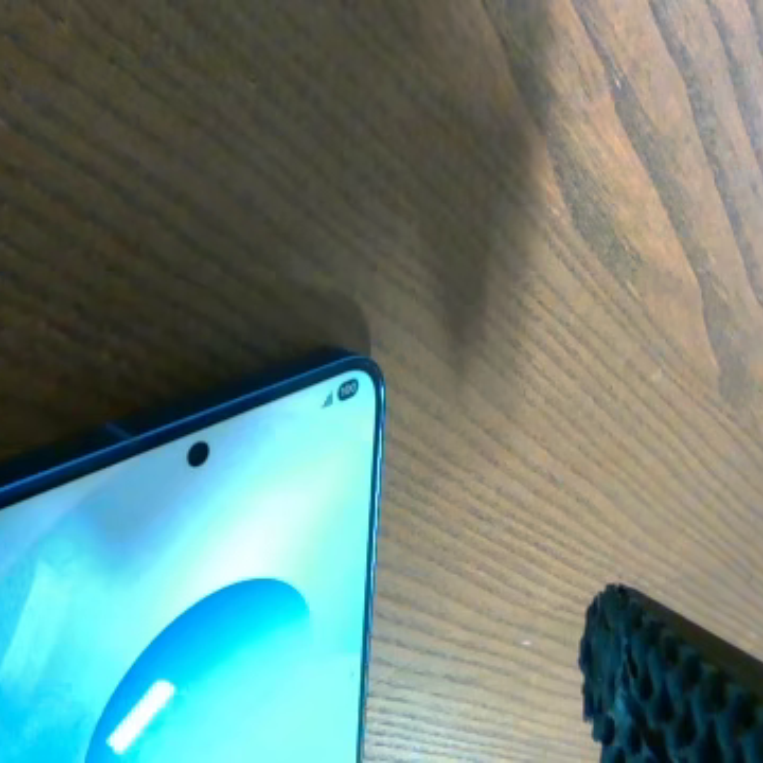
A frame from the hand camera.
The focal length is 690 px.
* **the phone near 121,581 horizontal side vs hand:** Left
